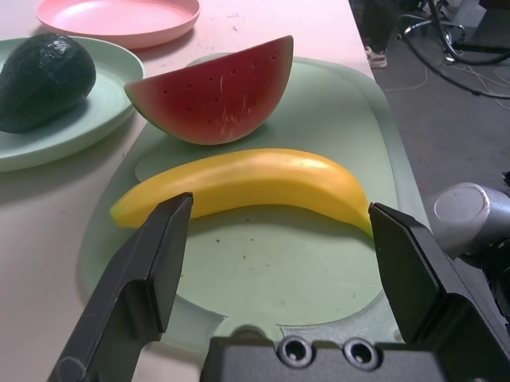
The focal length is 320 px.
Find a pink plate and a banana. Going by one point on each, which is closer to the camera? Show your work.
Pink plate: at (120, 16), depth ≈ 42.7 cm
Banana: at (255, 183), depth ≈ 19.1 cm
Depths: 19.1 < 42.7
Closer to the camera: banana
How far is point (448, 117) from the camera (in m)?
1.647
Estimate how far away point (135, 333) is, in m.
0.082
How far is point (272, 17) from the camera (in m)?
0.463
